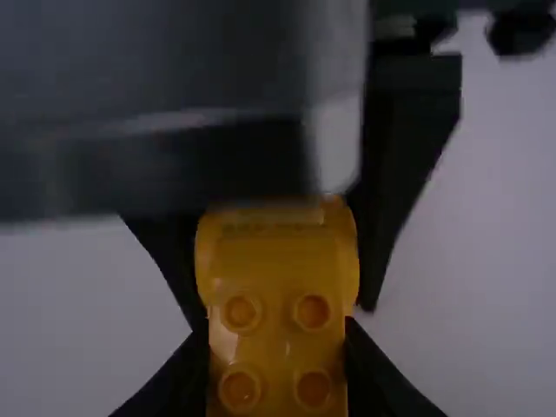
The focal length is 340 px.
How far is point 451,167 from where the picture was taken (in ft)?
0.487

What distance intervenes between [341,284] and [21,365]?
13.9cm

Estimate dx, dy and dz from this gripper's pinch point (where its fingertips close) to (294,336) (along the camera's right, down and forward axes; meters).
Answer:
(0.003, -0.007, -0.018)

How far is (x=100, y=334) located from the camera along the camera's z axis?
0.139 m

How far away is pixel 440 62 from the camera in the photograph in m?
0.076

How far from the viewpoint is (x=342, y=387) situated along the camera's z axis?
0.076m

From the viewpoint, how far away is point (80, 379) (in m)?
0.135

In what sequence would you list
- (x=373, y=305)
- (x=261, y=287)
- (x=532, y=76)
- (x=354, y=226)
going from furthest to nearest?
1. (x=532, y=76)
2. (x=373, y=305)
3. (x=354, y=226)
4. (x=261, y=287)

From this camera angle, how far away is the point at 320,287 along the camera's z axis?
0.268 ft

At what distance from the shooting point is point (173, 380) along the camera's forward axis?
0.064 meters

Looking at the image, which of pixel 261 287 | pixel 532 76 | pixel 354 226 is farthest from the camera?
pixel 532 76

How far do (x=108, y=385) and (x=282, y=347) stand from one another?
9.9 centimetres

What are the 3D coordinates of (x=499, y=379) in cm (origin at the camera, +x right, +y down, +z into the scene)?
(8.2, 6.2, 12.6)

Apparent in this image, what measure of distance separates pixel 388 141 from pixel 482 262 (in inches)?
3.36

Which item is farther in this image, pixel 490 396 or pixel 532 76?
pixel 532 76

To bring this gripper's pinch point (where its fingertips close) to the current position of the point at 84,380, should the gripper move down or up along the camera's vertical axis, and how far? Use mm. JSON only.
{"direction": "down", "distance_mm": 32}

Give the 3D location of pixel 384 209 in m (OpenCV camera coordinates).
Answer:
(0.030, -0.001, 0.099)

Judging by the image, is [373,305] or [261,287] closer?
[261,287]

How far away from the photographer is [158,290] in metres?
0.142

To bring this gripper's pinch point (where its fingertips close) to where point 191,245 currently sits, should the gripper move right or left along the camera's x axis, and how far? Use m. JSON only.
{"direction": "left", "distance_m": 0.028}

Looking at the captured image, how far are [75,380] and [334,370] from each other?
0.378ft

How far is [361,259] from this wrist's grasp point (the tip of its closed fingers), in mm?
37

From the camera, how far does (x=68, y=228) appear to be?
152mm

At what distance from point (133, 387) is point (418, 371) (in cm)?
11.1

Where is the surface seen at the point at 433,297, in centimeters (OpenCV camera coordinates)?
(6.2, 3.4, 13.5)

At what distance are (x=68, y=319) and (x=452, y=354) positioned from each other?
155mm
